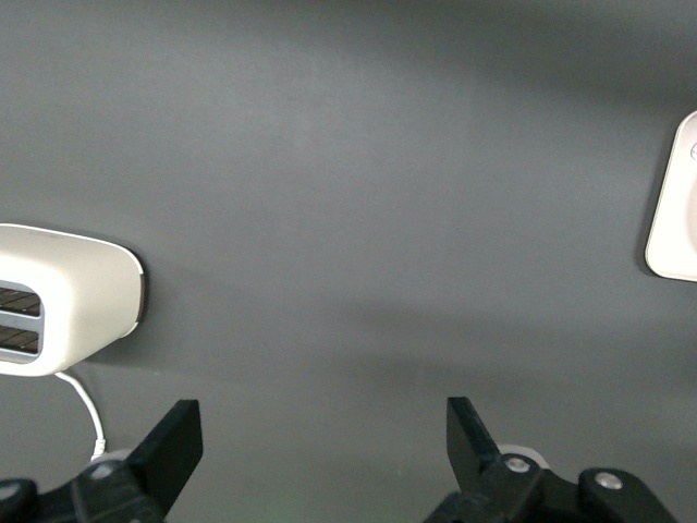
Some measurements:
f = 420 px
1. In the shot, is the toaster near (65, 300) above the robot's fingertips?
yes
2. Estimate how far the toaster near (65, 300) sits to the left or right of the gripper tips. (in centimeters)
left by 28.6 cm
